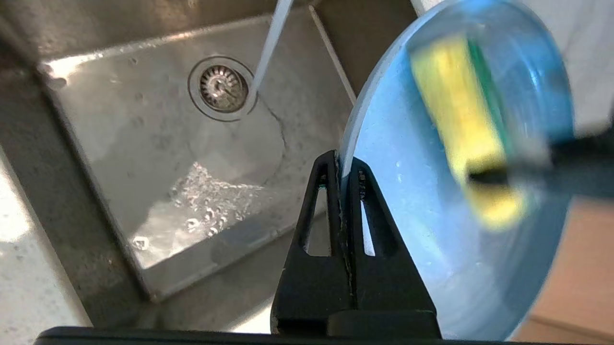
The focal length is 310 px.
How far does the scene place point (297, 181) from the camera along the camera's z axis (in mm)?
570

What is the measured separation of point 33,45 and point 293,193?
1.323 feet

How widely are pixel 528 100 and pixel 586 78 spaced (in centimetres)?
36.9

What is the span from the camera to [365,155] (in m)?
0.15

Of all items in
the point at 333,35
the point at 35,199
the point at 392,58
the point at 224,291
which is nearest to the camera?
the point at 392,58

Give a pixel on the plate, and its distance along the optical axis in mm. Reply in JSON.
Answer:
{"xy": [417, 230], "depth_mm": 177}

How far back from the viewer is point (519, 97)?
0.19 metres

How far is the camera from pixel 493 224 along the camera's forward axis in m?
0.20

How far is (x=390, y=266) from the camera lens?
0.274 ft

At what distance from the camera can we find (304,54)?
1.935 feet

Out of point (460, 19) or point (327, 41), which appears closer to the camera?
point (460, 19)

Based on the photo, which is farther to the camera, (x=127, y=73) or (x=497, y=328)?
(x=127, y=73)

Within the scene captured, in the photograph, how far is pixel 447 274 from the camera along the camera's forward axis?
7.38 inches

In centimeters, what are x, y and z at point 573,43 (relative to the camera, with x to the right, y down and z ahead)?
(37.7, -19.0, 43.9)

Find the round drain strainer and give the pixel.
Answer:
(223, 88)

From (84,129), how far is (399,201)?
0.45m

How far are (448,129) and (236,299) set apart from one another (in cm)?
28.1

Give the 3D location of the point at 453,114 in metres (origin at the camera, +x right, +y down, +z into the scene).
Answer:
(0.084, -0.036, 0.180)

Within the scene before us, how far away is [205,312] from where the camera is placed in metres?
0.34

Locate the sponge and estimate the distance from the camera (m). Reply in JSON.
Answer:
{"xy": [455, 120], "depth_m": 0.181}
